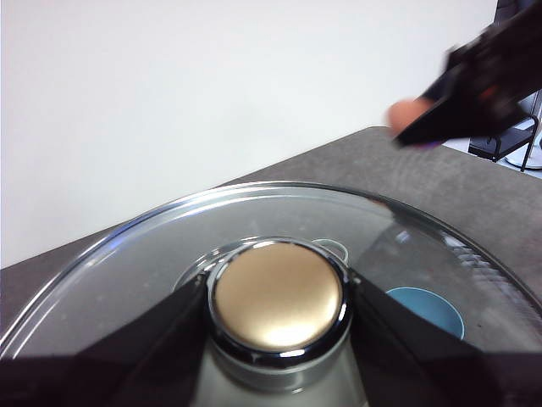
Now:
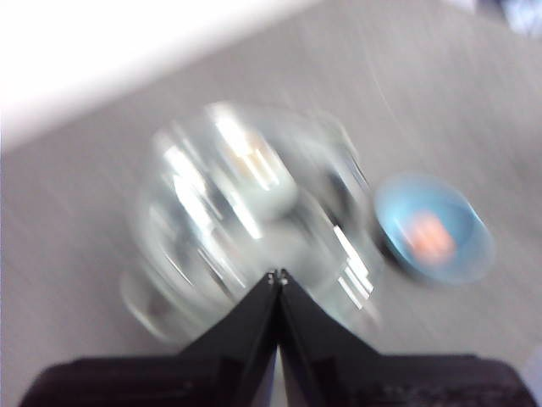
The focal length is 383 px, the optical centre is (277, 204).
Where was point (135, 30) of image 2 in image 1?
[177, 167]
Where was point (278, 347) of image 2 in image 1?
on the gripper
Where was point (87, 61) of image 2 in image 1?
[136, 191]
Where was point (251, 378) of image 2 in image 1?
on the gripper
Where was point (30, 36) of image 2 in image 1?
[95, 171]
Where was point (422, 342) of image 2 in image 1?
out of view
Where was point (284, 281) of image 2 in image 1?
on the gripper
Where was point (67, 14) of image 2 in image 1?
[126, 156]
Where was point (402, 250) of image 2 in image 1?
hidden
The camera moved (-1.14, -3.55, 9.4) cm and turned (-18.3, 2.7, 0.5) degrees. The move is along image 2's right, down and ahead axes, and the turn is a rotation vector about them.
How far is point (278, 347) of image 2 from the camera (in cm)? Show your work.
In image 1: it moves with the camera, so can't triangulate
Depth ≈ 12.2 cm
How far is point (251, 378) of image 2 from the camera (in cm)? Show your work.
In image 1: it moves with the camera, so can't triangulate
Depth ≈ 8.1 cm
